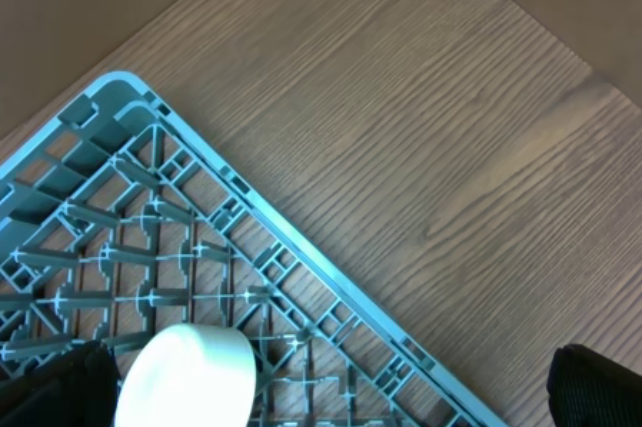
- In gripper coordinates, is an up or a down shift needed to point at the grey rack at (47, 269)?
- down
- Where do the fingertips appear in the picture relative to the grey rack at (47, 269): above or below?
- below
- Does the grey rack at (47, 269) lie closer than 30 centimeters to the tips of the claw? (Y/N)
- N
